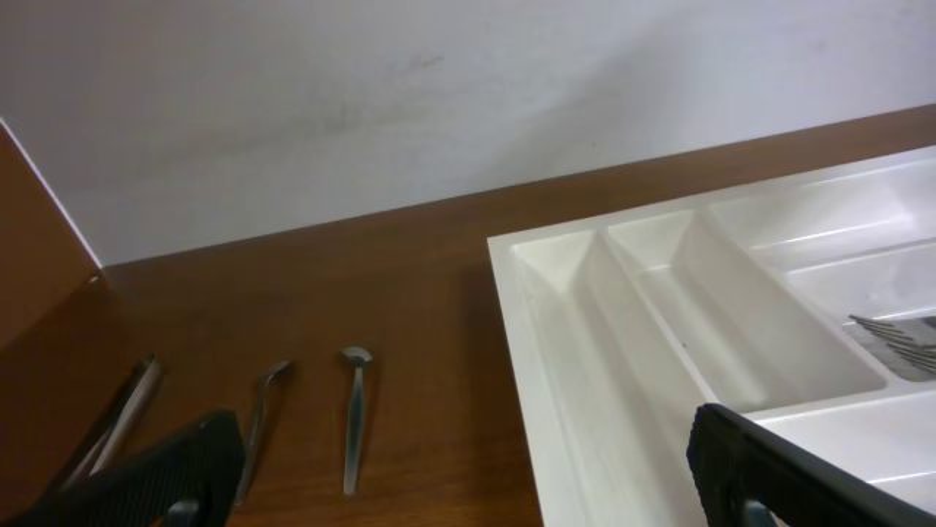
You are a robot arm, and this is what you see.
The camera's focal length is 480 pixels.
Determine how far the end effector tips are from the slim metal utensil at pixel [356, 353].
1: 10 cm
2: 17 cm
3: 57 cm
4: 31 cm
4
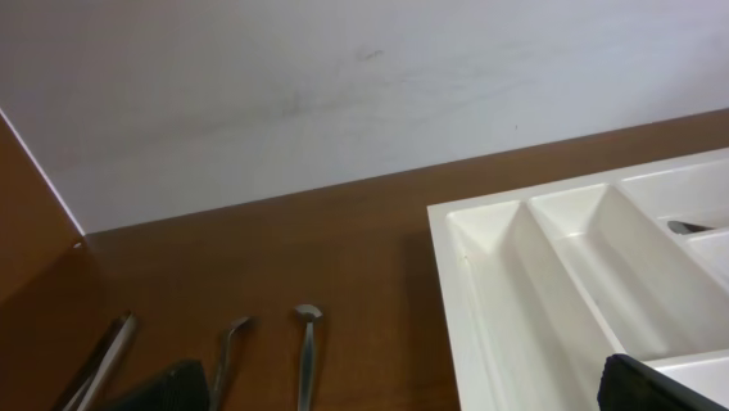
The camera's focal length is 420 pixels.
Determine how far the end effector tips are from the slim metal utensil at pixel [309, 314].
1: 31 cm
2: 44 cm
1
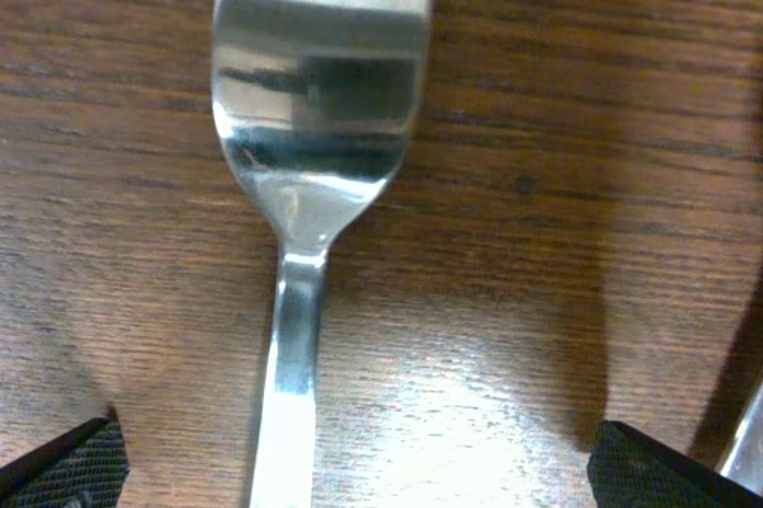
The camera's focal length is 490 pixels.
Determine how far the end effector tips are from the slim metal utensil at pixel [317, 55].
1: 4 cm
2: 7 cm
2
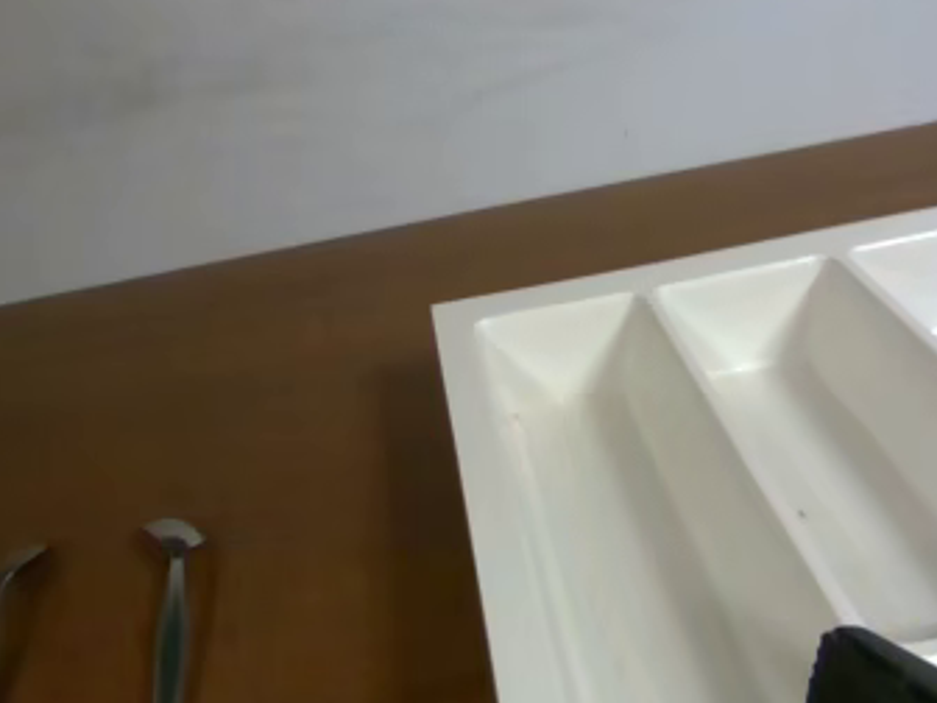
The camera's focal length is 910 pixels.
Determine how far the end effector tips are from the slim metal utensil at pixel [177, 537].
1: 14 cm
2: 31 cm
2
